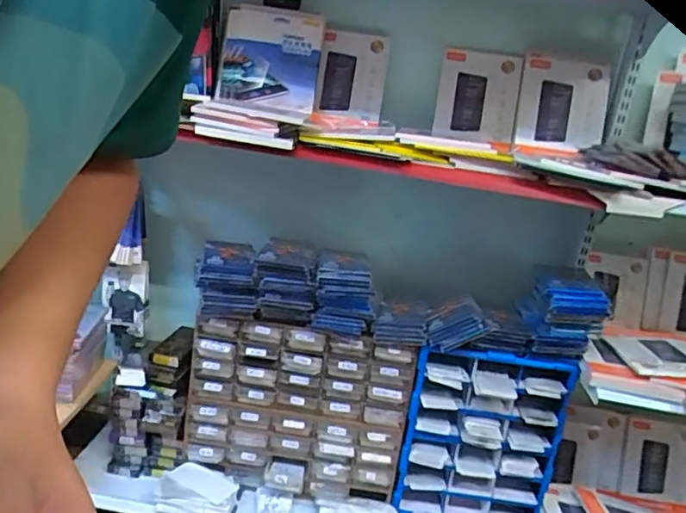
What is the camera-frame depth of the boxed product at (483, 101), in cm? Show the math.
Edge pixels: (484, 51), (470, 140)
Real span across the view ≈ 23.1 cm
Span in pixels = √((484 - 470)² + (140 - 51)²) = 90 px
Focal length ≈ 580 px
Distance from the camera = focal length · real span / span in pixels = 580 · 23.1 / 90 = 148.9 cm
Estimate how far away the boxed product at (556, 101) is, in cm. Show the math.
Edge pixels: (566, 58), (553, 149)
Real span across the view ≈ 23.5 cm
Span in pixels = √((566 - 553)² + (149 - 58)²) = 92 px
Distance from the camera = focal length · real span / span in pixels = 580 · 23.5 / 92 = 148.2 cm
